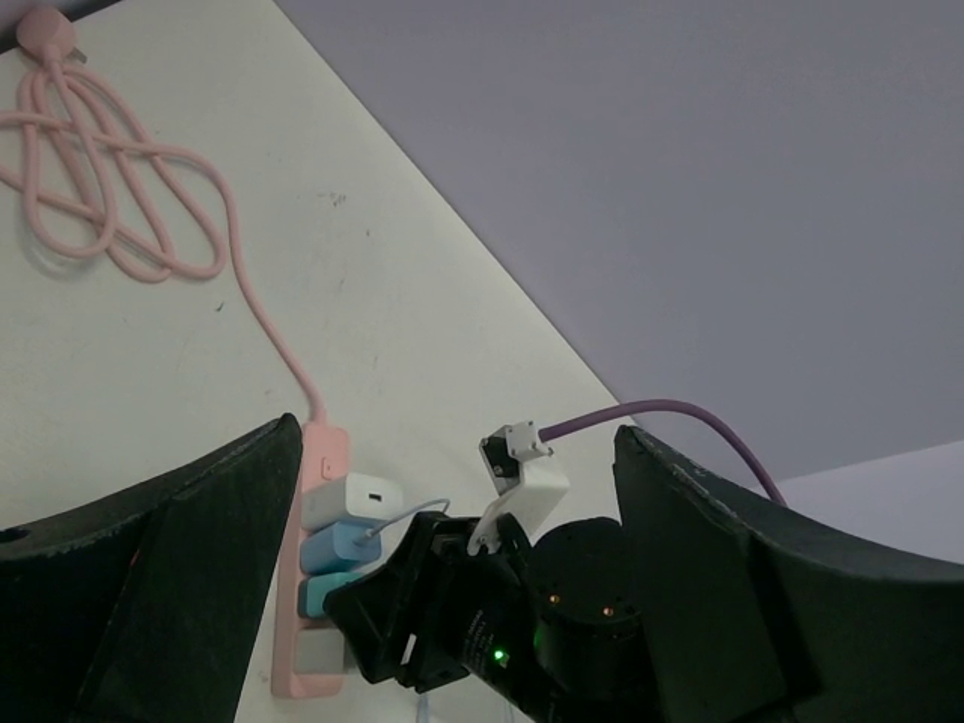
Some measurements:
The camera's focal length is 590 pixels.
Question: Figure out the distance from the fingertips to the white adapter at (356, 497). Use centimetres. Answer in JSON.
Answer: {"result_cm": 29.7}

